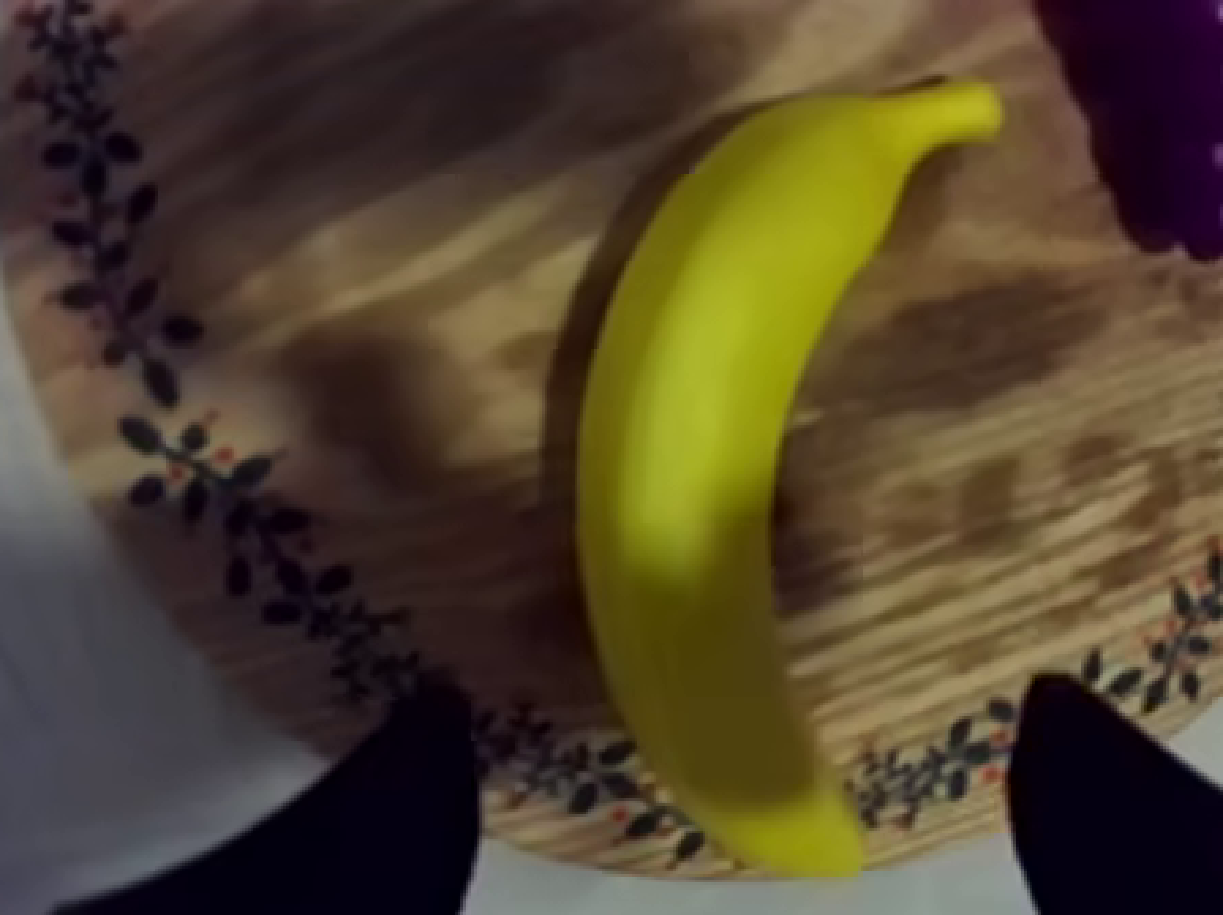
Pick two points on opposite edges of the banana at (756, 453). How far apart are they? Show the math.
True span ~ 12.9 cm
Edges: (689, 812), (823, 97)
Apparent span = sqrt((823 - 689)**2 + (812 - 97)**2) = 727 px
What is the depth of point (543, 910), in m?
0.23
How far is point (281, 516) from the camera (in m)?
0.18
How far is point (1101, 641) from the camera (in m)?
0.23
